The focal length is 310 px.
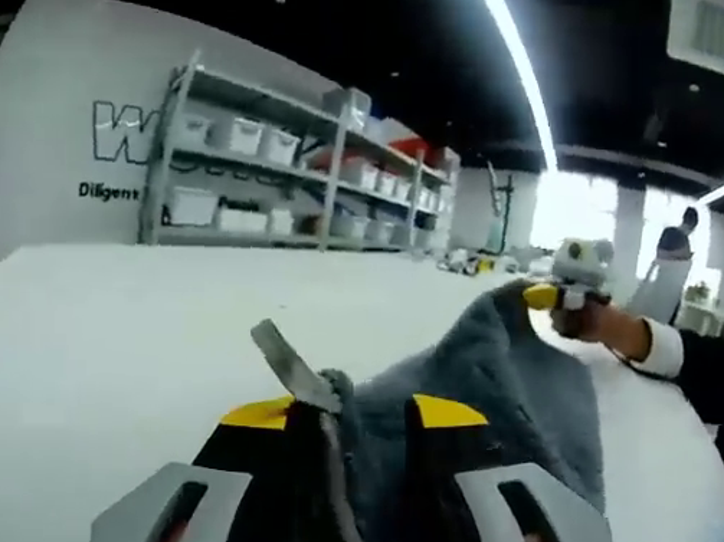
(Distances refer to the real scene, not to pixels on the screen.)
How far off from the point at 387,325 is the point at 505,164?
6.319m

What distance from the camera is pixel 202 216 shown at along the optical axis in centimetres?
212.7

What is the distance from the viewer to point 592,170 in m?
4.316

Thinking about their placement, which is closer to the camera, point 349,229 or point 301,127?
point 301,127

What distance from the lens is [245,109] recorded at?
2.412 meters

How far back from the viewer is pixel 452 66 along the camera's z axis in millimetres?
2661

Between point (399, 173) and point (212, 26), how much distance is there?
3.319 m

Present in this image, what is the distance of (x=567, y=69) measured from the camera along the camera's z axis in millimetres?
2144

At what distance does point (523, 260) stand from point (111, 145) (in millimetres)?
4027

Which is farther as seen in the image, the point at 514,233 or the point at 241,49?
the point at 514,233

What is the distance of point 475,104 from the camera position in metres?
3.411

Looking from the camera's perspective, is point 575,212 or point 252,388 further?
point 575,212

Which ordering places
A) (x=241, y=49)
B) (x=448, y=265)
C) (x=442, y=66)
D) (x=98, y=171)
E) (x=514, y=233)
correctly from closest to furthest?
(x=448, y=265), (x=98, y=171), (x=241, y=49), (x=442, y=66), (x=514, y=233)

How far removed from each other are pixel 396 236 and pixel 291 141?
2.205 m

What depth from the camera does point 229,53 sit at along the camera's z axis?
216.5 cm

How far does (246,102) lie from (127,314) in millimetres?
2554

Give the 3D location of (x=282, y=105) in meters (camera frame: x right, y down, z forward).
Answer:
(-0.658, -1.398, 2.240)

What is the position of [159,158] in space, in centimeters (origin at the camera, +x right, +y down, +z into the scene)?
(-163.1, -90.0, 193.5)

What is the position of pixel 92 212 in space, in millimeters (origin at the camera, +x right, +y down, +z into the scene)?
(-2120, -451, 1665)

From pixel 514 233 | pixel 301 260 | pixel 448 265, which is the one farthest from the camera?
pixel 514 233

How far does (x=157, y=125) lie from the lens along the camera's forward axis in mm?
1912

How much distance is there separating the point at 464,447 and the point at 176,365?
0.750 feet

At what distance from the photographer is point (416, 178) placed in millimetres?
3828
